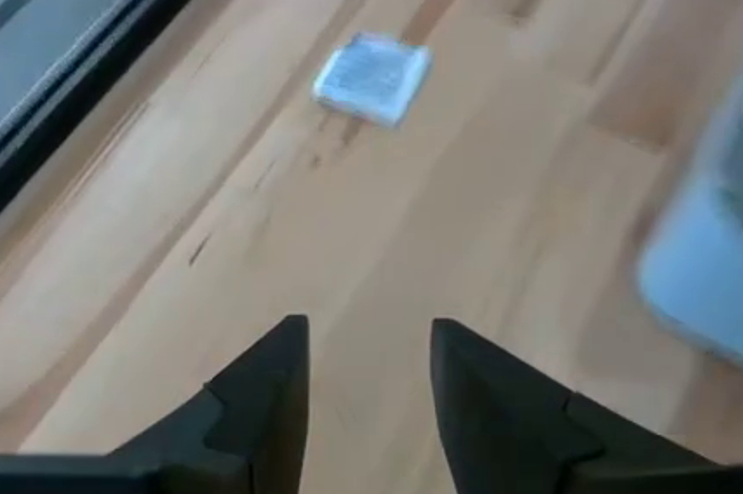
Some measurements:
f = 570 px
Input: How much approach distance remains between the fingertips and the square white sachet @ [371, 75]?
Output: 22.2 centimetres
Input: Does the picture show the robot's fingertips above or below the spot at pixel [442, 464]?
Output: above
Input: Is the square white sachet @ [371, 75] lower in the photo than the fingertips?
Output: no
